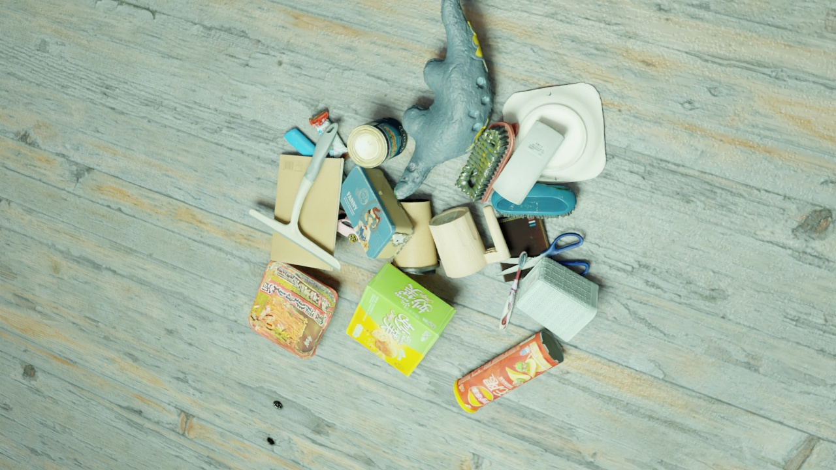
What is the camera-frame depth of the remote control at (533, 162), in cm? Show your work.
Opposite edges: (549, 126), (503, 197)
True size across the view: about 13.9 cm
Apparent size = sqrt((549 - 503)^2 + (197 - 126)^2) = 85 px
Focal length: about 600 px
Distance from the camera = focal length * true size / apparent size = 600 * 13.9 / 85 = 98.1 cm
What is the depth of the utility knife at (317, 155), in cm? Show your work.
Opposite edges: (337, 124), (308, 180)
True size across the view: about 12.1 cm
Apparent size = sqrt((337 - 308)^2 + (180 - 124)^2) = 63 px
Distance from the camera = focal length * true size / apparent size = 600 * 12.1 / 63 = 115.2 cm
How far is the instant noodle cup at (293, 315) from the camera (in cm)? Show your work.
Opposite edges: (256, 293), (328, 325)
True size across the view: about 16.2 cm
Apparent size = sqrt((328 - 256)^2 + (325 - 293)^2) = 79 px
Distance from the camera = focal length * true size / apparent size = 600 * 16.2 / 79 = 123.0 cm
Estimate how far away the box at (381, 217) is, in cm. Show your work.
Opposite edges: (348, 173), (395, 256)
True size across the view: about 17.1 cm
Apparent size = sqrt((395 - 348)^2 + (256 - 173)^2) = 95 px
Distance from the camera = focal length * true size / apparent size = 600 * 17.1 / 95 = 108.0 cm
